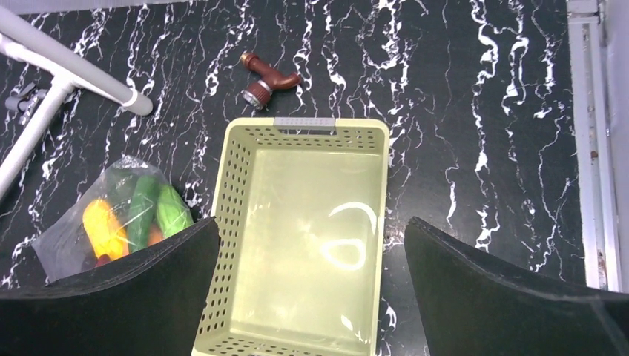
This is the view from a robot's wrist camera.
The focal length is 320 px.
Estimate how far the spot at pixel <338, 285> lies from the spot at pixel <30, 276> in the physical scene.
Estimated: 52.4 centimetres.

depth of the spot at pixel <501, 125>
Depth: 43.0 centimetres.

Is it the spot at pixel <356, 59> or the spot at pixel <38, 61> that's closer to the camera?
That's the spot at pixel <356, 59>.

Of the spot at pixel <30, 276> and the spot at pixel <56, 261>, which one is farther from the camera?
The spot at pixel <30, 276> is further away.

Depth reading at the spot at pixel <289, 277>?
It's about 44.1 centimetres away.

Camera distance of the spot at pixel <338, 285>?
Estimated at 42.4 centimetres.

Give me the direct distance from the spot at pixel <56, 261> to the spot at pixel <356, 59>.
About 51.4 centimetres.

